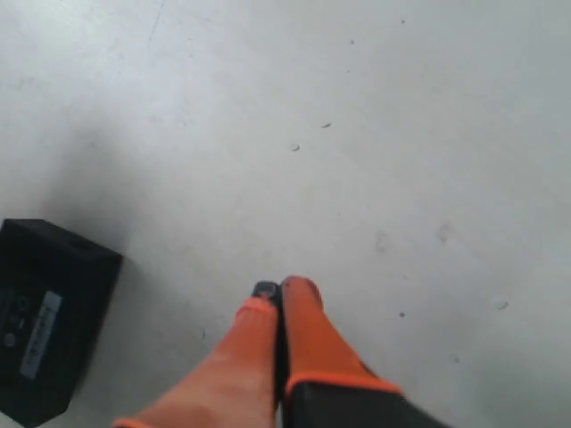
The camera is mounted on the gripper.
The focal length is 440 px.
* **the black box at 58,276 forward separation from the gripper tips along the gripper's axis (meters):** 0.08
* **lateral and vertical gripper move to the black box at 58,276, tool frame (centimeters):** left 10 and down 4
